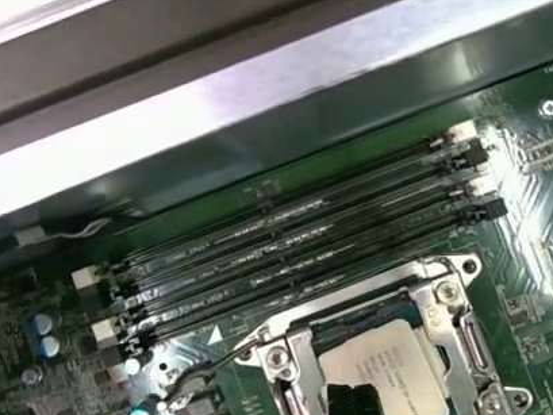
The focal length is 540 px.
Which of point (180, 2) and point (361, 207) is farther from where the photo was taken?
point (361, 207)

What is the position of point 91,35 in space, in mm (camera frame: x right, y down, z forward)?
(-21, -20, 62)

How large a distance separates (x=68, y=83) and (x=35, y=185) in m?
0.013

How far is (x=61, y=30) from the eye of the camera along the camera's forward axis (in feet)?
0.205

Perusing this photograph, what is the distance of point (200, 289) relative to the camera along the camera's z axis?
21.2cm

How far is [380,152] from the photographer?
0.206m

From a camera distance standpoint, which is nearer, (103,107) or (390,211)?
(103,107)

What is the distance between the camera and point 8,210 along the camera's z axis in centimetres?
6.5

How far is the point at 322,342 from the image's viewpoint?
8.03 inches

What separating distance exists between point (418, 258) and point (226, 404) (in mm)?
94

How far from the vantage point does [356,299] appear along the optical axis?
0.676ft

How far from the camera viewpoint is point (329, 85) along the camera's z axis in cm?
6.2

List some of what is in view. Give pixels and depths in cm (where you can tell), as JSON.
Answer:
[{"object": "case wall", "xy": [295, 42], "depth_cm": 6.1}, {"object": "thin wire lever", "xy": [203, 369]}]

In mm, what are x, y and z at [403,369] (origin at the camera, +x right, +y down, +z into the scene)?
(48, 61, 198)

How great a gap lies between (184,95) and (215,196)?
5.93 inches

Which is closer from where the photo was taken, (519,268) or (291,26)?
(291,26)

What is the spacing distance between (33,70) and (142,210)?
0.501ft

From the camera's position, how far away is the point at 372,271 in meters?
0.206
